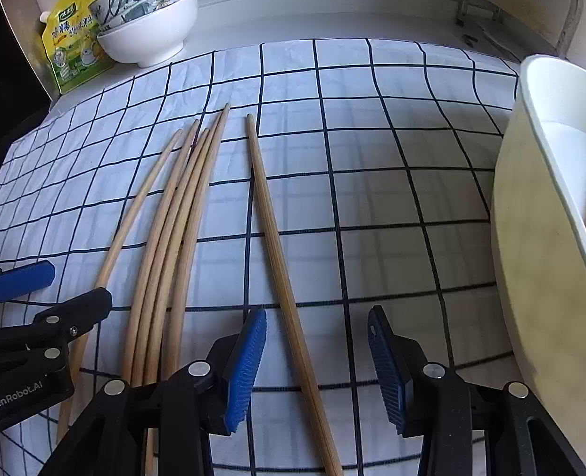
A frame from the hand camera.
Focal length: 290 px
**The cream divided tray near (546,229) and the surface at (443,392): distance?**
It comes to 6.1 cm.

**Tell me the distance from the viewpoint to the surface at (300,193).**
The camera is 16.3 cm from the surface at (300,193).

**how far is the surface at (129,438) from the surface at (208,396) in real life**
It's about 2.8 cm.

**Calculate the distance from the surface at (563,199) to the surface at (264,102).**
Estimated: 20.6 cm.

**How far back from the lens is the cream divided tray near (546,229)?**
6.6 cm from the camera.

